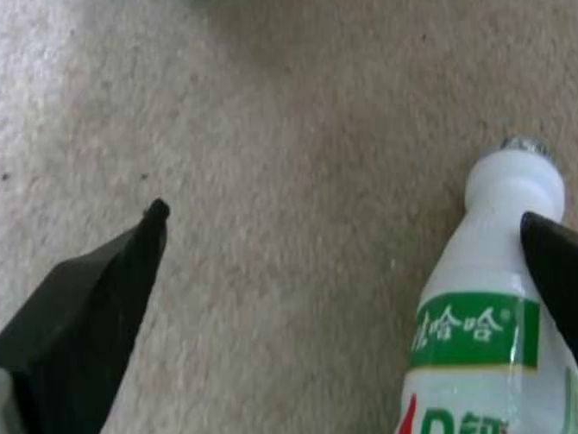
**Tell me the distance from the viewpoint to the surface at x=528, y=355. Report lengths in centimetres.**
Roughly 10 cm.

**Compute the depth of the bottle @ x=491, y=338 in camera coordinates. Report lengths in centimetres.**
Roughly 10 cm.

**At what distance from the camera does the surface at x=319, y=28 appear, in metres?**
Roughly 0.20 m.

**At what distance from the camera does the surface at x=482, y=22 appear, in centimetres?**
Roughly 19 cm.

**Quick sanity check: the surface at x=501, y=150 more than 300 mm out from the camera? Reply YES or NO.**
NO.

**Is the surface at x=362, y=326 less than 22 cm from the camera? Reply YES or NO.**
YES.

